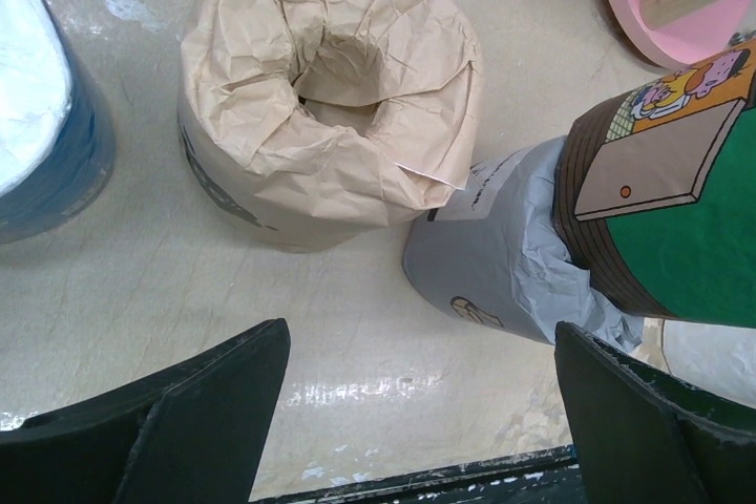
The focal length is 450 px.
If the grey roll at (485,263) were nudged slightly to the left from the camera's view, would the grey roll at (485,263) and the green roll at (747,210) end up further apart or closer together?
further apart
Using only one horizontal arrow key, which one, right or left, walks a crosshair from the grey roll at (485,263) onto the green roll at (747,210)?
right
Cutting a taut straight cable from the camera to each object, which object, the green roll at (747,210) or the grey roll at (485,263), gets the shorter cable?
the green roll
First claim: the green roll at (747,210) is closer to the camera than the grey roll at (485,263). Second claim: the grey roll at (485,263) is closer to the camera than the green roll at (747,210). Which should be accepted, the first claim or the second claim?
the first claim
